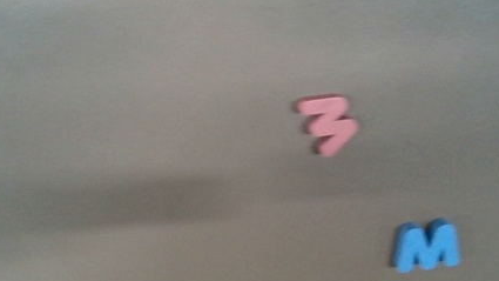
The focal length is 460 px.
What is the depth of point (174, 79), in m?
0.247
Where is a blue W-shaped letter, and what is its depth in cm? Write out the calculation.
Location: (417, 247)
Edge pixels: (397, 249), (457, 241)
Size in pixels = √((457 − 397)² + (249 − 241)²) = 61 px
Actual size ≈ 3.7 cm
Depth = focal length × actual size / size in pixels = 460 × 3.7 / 61 = 27.9 cm
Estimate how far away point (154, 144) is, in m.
0.259
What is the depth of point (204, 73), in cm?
24.6
